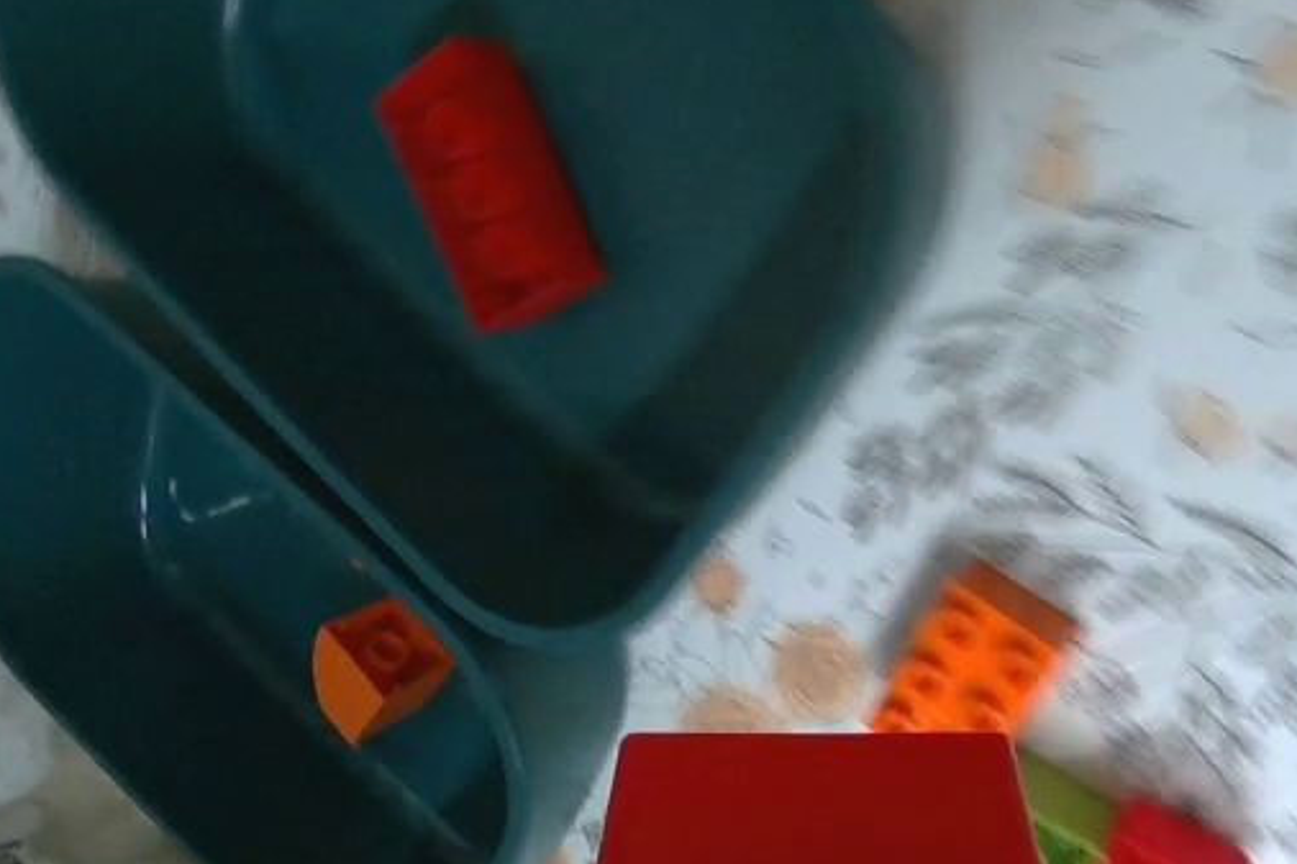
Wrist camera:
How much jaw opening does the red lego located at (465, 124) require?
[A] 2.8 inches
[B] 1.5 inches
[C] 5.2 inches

B

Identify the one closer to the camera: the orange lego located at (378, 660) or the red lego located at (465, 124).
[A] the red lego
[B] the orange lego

A

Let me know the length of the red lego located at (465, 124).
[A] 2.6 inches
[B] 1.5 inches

A

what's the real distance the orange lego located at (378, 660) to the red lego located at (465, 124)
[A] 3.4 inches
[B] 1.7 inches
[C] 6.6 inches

C

